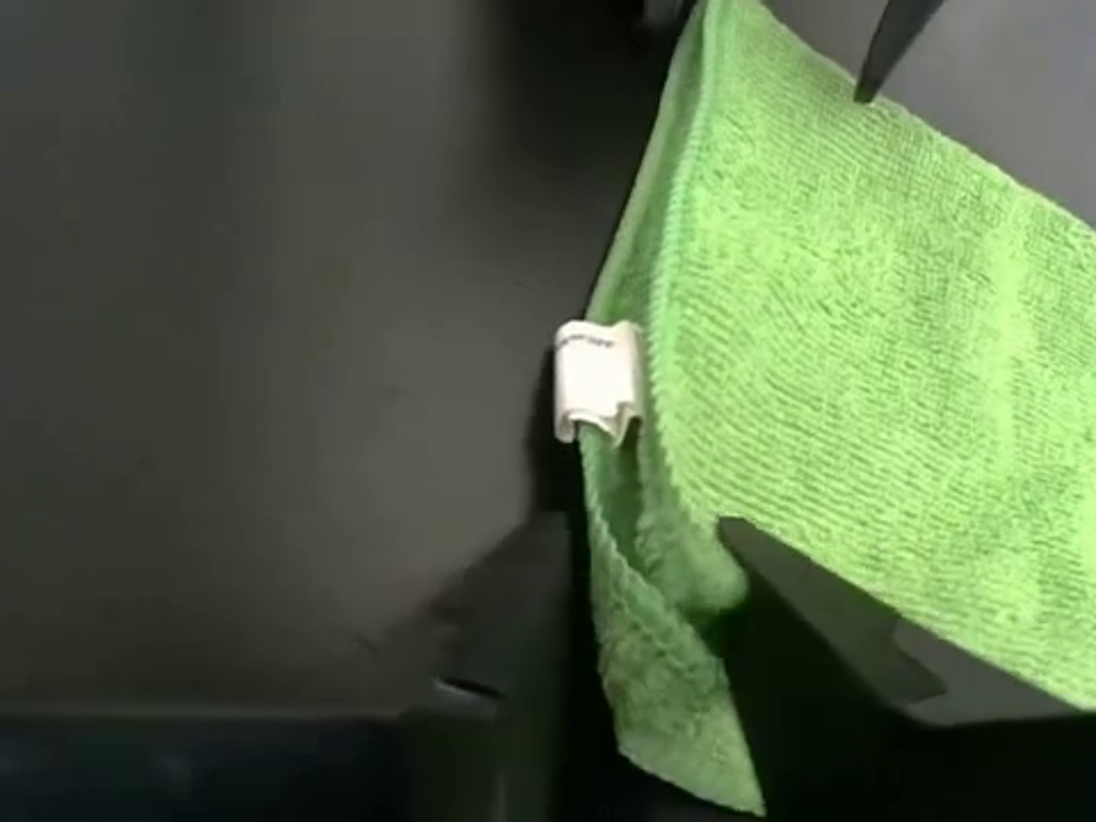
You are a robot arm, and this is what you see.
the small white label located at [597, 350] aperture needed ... 14 mm
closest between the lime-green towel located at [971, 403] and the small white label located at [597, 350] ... The small white label
